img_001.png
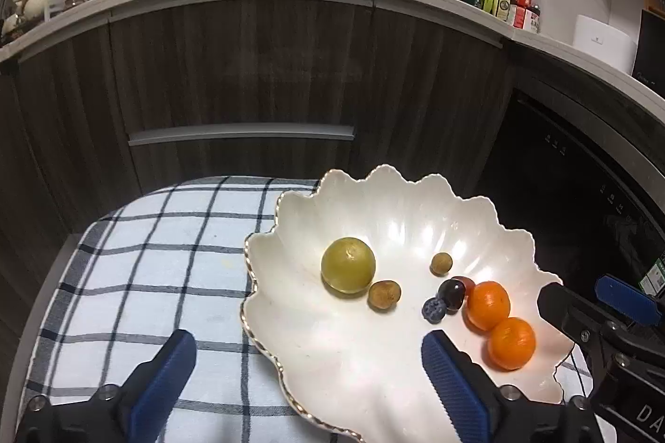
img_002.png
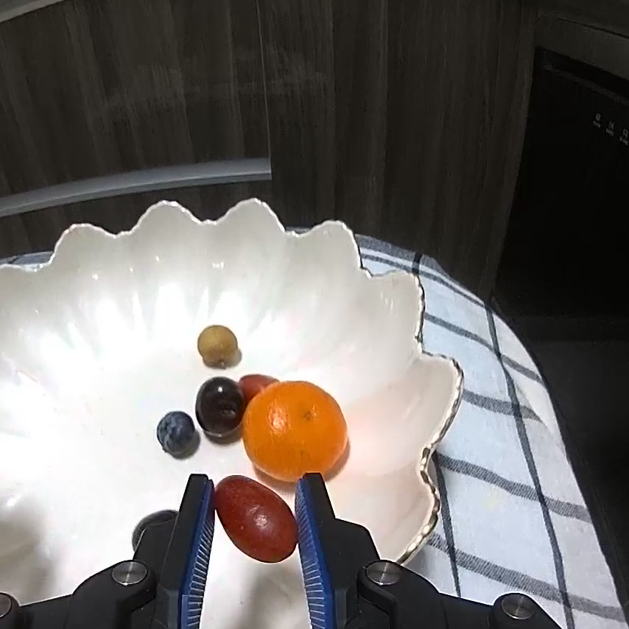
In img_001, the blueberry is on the right.
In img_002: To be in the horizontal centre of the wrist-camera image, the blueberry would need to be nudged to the right.
